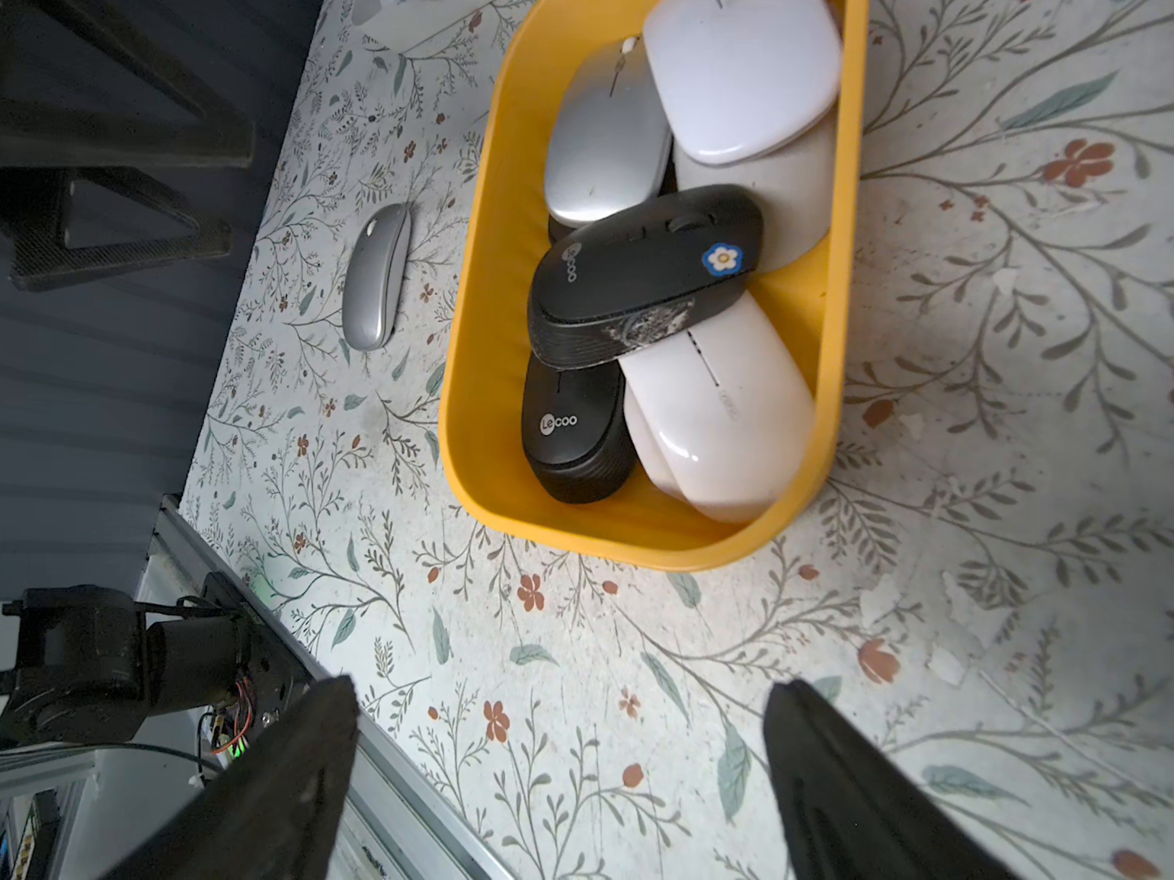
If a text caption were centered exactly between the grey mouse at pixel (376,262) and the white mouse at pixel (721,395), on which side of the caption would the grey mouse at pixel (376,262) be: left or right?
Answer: left
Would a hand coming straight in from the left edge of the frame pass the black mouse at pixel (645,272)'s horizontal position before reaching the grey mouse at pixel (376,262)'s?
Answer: no
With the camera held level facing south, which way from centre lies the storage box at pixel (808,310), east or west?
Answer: west
